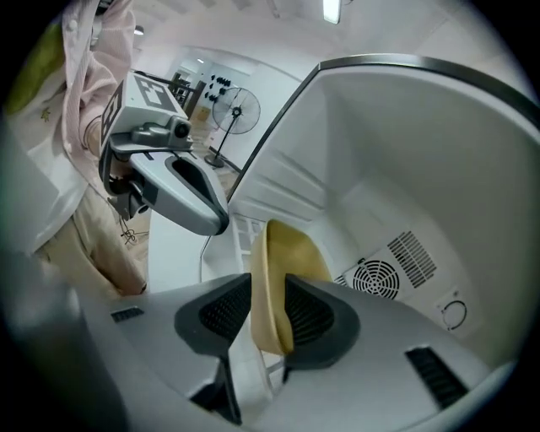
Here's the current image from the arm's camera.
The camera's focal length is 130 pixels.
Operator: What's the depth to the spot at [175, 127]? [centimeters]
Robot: ~10.2 centimeters
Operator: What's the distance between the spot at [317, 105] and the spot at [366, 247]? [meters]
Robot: ~0.243 meters
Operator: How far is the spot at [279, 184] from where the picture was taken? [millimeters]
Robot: ~192 millimeters
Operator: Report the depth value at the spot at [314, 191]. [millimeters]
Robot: ~223 millimeters
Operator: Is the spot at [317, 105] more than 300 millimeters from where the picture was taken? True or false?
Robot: false
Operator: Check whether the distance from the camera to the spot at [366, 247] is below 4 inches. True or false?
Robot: false
